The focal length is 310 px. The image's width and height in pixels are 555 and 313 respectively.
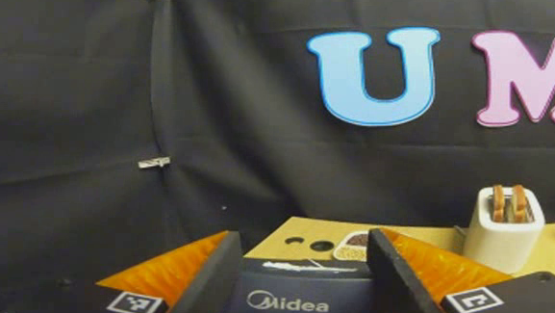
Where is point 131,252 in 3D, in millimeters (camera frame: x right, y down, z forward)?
(-491, 378, 907)

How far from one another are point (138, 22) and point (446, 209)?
1111 millimetres

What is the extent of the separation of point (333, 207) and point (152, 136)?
616 millimetres

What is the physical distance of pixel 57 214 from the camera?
70.9 centimetres

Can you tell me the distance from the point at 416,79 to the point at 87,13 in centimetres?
94.0

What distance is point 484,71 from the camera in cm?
59.9

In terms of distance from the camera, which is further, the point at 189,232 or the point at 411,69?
the point at 189,232

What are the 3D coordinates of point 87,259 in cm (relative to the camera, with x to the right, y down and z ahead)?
(-59.3, 38.2, 77.8)

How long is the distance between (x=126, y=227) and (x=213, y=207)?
0.997ft

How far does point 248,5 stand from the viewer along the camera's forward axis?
2.470 ft

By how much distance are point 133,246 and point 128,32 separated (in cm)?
77.9

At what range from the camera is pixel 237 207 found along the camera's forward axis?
955 mm

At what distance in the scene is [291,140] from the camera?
822 millimetres

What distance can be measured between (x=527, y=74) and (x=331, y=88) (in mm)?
518

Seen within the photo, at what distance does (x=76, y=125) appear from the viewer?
73.8 centimetres

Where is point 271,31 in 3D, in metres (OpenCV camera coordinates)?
(-0.020, -0.373, 0.747)

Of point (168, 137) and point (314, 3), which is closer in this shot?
point (314, 3)

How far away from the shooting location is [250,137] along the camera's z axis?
0.853 m

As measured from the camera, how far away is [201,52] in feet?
2.749

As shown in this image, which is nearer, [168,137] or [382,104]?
[382,104]

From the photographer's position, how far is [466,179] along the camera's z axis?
2.238ft
